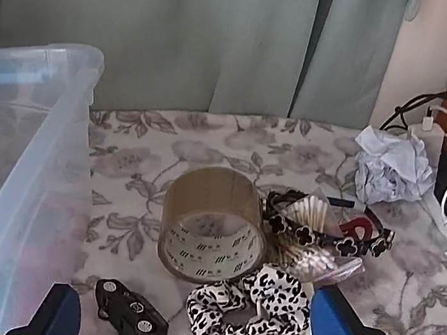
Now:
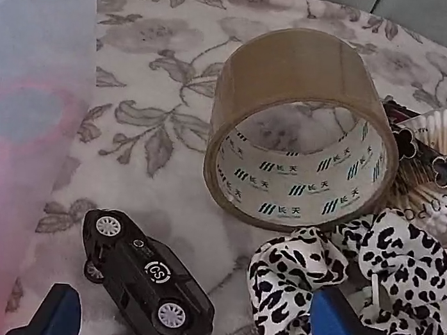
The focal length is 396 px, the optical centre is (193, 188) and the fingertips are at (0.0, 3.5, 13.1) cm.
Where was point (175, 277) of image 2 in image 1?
[146, 309]
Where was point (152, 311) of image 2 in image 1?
[134, 326]
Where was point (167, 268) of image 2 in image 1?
[141, 305]
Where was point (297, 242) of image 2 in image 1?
[210, 287]
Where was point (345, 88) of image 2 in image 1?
[227, 204]
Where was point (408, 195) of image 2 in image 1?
[285, 253]
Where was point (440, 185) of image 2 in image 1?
[302, 245]
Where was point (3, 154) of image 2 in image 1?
[41, 251]
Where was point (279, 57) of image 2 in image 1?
[197, 185]
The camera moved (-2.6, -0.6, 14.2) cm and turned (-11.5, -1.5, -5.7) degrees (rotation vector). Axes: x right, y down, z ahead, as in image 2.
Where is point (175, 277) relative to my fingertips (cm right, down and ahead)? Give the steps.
Match in image 1: (146, 309)
Lens distortion: too large to triangulate
Depth by eye ≈ 14.6 cm
Right of the camera = (x − centre x) × depth / focal length = (175 − 193) × 14.6 / 396 = -0.7 cm
Down from the camera = (y − centre y) × depth / focal length = (277 − 188) × 14.6 / 396 = 3.3 cm
Offset = (right, down, depth) − fingertips = (-0.7, 3.3, 14.6) − (0.0, 3.5, 13.1) = (-0.7, -0.2, 1.5) cm
Between the fingers? no
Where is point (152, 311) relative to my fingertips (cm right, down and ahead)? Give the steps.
Match in image 1: (134, 326)
Lens distortion: too large to triangulate
Depth by eye ≈ 13.8 cm
Right of the camera ≈ -1.5 cm
Down from the camera ≈ 4.5 cm
Offset = (right, down, depth) − fingertips = (-1.5, 4.5, 13.8) − (0.0, 3.5, 13.1) = (-1.5, 1.0, 0.7) cm
Between the fingers? maybe
